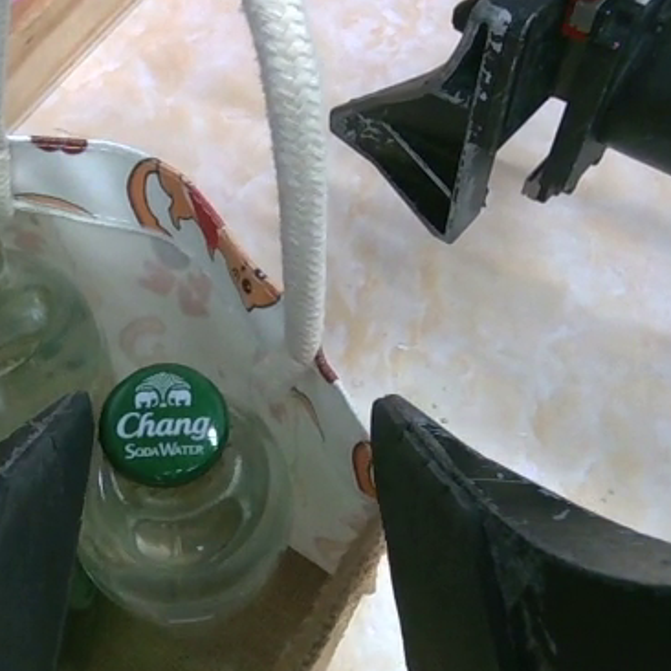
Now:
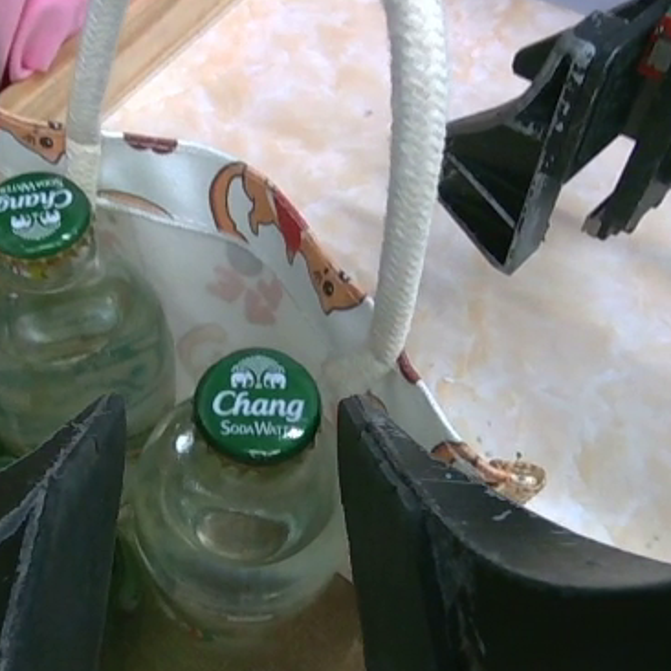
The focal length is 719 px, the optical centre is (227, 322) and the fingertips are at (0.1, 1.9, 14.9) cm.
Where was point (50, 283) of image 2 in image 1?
out of view
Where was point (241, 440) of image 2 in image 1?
[146, 463]
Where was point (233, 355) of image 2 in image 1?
[142, 370]
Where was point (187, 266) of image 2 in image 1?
[116, 262]
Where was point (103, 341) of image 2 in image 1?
[34, 346]
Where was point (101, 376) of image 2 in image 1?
[36, 384]
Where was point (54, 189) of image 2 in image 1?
out of view
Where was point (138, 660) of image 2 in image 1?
[102, 651]
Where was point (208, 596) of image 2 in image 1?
[149, 602]
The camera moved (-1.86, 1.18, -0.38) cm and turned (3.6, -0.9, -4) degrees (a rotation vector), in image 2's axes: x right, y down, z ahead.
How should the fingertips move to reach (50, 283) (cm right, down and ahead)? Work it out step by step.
In image 1: out of view, so can't triangulate
Depth ≈ 17.9 cm
Right of the camera = (x - centre x) × depth / focal length = (50 - 227) × 17.9 / 719 = -4.4 cm
Down from the camera = (y - centre y) × depth / focal length = (283 - 322) × 17.9 / 719 = -1.0 cm
Offset = (right, down, depth) - fingertips = (-4.4, -1.0, 17.9) - (0.1, 1.9, 14.9) = (-4.5, -2.9, 3.0) cm
Between the fingers? no
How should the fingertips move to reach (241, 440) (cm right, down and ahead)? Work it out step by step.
In image 1: (146, 463)
Lens distortion: small
With the camera's turn undone = (146, 463) rotated by (-3.6, 0.9, 4) degrees = (145, 505)
Parallax in x = 145 - 241 = -96 px
Pixels from centre = 145 - 227 = -82 px
Depth = (focal length × move right - pixels from centre × move ahead) / parallax = (719 × (-1.86) - (-82) × (-0.38)) / (-96) = (-1337.34 - 31.16) / (-96) = -1368.5 / (-96) = 14.3 cm
Right of the camera = (x - centre x) × depth / focal length = (241 - 227) × 14.3 / 719 = 0.3 cm
Down from the camera = (y - centre y) × depth / focal length = (440 - 322) × 14.3 / 719 = 2.3 cm
Offset = (right, down, depth) - fingertips = (0.3, 2.3, 14.3) - (0.1, 1.9, 14.9) = (0.2, 0.4, -0.6) cm
Between the fingers? yes
